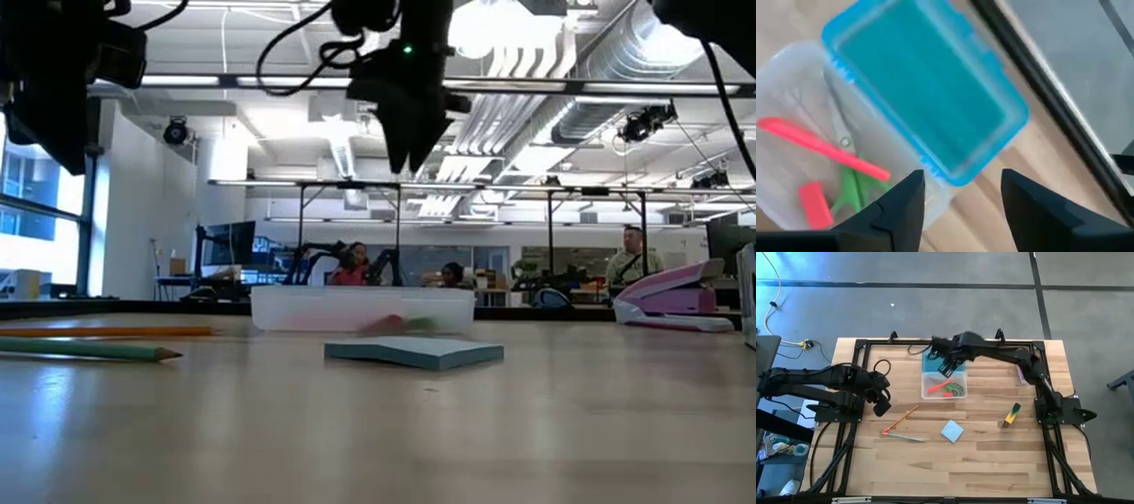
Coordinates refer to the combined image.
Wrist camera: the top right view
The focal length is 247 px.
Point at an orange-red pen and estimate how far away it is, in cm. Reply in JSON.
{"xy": [820, 146], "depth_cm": 24.9}
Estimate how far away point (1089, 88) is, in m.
1.362
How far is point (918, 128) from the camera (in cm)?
29.0
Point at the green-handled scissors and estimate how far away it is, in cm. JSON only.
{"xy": [850, 186], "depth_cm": 25.7}
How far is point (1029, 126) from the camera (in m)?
0.331
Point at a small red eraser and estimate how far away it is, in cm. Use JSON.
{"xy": [813, 204], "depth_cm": 25.0}
